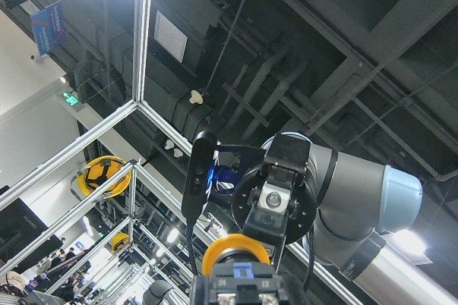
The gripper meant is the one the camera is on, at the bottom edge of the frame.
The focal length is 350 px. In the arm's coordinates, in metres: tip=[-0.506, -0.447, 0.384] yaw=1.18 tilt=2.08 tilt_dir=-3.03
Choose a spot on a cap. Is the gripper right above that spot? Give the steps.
Cap: pixel (236, 253)
Spot straight below the gripper: (244, 296)
Offset right in the image ≈ -0.019 m
Offset up in the image ≈ 0.018 m
Image right, in the arm's axes = (cos(yaw), sin(yaw)) = (cos(1.18), sin(1.18)) = (0.381, 0.925)
Image up, in the arm's axes = (-sin(yaw), cos(yaw)) = (-0.925, 0.381)
Move = offset right * image right + offset up * image up = -0.019 * (0.381, 0.925) + 0.018 * (-0.925, 0.381) = (-0.024, -0.011) m
New position = tip + move = (-0.506, -0.447) + (-0.024, -0.011) = (-0.530, -0.458) m
Distance to move = sqrt((-0.024)^2 + (-0.011)^2) = 0.026 m
Lined up (within 0.02 m)? 0.026 >= 0.02, so no
